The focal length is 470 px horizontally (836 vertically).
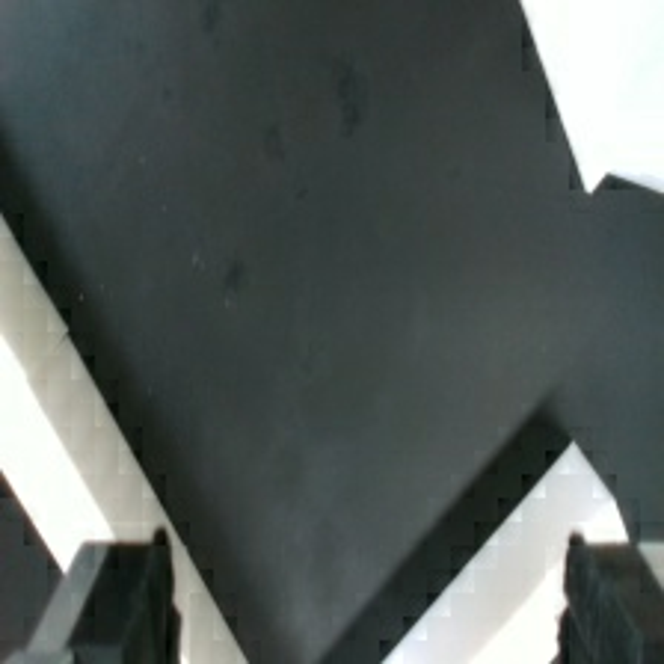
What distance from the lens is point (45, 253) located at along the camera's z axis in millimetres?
183

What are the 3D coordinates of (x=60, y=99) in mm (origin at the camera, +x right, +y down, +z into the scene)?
(-102, -47, 174)

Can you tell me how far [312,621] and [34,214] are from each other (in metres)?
0.15

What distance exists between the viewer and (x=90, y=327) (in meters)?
0.19

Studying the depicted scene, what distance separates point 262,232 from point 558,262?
122 mm

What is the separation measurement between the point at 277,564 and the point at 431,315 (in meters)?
0.09

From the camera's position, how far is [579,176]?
0.619ft

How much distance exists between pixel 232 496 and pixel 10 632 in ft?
0.35

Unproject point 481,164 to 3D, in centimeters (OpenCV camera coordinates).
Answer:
(5.7, -3.6, 18.6)

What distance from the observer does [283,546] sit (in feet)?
0.68

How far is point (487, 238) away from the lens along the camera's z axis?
191 millimetres

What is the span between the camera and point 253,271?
188 millimetres

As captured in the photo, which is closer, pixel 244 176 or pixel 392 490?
pixel 244 176

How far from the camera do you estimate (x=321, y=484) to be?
0.20 m

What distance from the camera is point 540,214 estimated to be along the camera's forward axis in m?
0.19

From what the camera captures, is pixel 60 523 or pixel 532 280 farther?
pixel 532 280

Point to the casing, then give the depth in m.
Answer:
[558,511], 0.194 m
